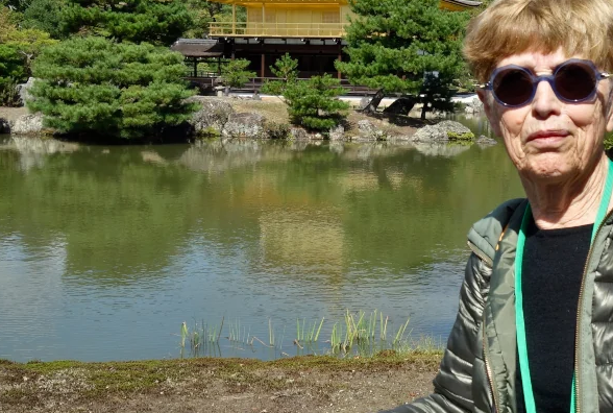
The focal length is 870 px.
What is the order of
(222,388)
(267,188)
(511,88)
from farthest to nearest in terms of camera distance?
(267,188)
(222,388)
(511,88)

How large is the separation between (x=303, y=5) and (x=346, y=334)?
56.4ft

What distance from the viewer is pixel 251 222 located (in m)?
10.5

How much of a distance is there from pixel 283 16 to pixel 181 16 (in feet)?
18.9

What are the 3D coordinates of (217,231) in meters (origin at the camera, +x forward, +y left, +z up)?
(9.96, 1.01, -0.27)

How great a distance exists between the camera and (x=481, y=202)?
1142 centimetres

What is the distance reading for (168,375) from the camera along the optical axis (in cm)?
464

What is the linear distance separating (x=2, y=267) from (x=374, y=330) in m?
3.88

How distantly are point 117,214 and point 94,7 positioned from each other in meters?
7.48

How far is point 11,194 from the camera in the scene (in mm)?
11916

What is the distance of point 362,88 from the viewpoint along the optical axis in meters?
20.8

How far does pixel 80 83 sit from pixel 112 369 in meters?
12.2

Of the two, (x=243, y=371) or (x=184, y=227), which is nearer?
(x=243, y=371)

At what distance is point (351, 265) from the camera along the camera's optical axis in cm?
835

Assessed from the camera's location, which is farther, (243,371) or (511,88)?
(243,371)

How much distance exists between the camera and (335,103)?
17.8m

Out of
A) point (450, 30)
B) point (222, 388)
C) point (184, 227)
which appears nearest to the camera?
point (222, 388)

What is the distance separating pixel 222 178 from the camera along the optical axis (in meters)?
13.4

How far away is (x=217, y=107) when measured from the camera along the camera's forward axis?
1830 cm

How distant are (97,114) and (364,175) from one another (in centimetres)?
543

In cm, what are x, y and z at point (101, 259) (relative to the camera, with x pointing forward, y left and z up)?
(863, 199, -51)

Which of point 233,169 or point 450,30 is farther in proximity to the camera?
point 450,30

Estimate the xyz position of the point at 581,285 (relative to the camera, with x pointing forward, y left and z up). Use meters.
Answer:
(1.00, -0.32, -0.09)
